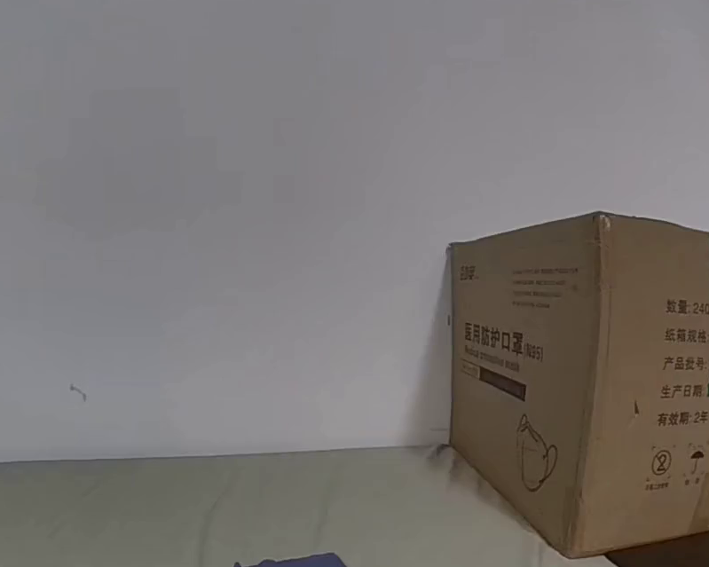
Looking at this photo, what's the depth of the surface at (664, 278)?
Approx. 64.4 centimetres.

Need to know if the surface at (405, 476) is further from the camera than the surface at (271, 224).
No.

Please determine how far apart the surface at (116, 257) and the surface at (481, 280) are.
Approx. 81.8 centimetres.

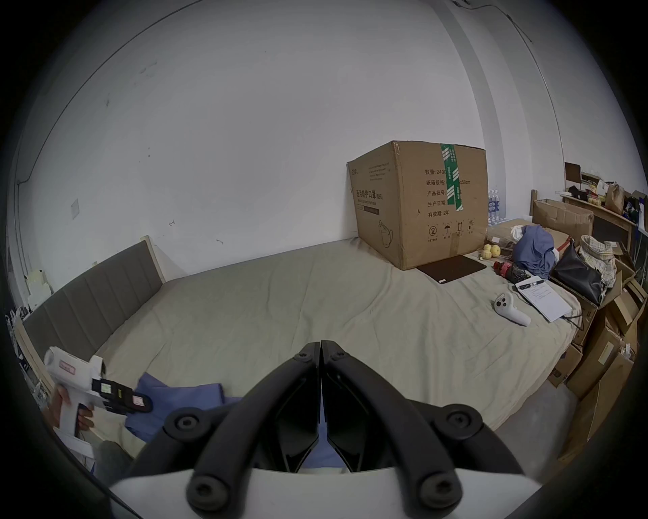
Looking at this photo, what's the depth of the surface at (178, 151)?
Approx. 88.5 centimetres.

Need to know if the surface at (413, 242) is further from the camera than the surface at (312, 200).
No.

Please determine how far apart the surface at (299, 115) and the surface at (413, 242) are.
Approx. 99.6 centimetres.

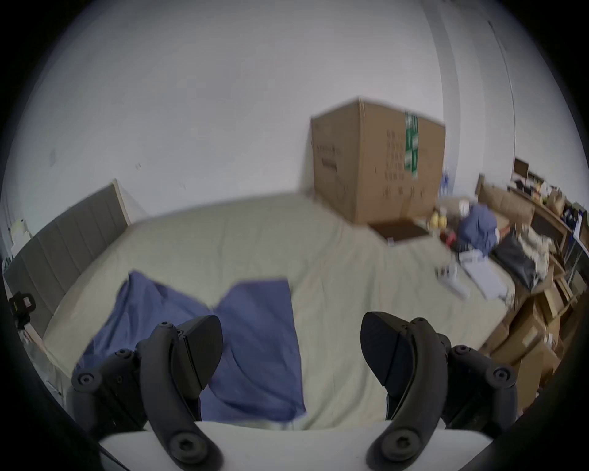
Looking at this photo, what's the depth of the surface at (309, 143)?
Approx. 107.8 centimetres.

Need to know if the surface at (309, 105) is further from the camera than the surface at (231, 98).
Yes.

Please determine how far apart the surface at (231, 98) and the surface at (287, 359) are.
Approx. 126.0 centimetres.

